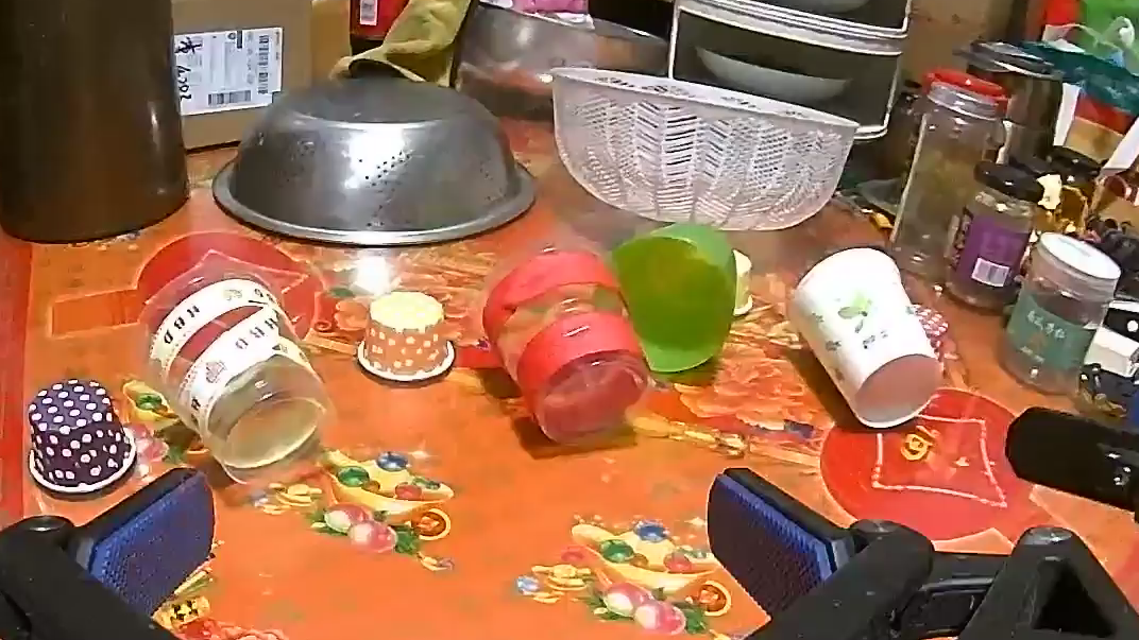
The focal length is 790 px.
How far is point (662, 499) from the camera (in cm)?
32.6
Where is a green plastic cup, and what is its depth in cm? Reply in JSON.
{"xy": [678, 292], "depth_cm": 39.1}
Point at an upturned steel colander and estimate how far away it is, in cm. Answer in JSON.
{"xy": [373, 165], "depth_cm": 54.1}
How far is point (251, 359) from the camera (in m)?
0.296
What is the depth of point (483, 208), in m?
0.571
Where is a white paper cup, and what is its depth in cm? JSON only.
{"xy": [869, 334], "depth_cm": 35.2}
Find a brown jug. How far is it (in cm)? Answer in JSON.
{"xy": [75, 53], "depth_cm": 47.0}
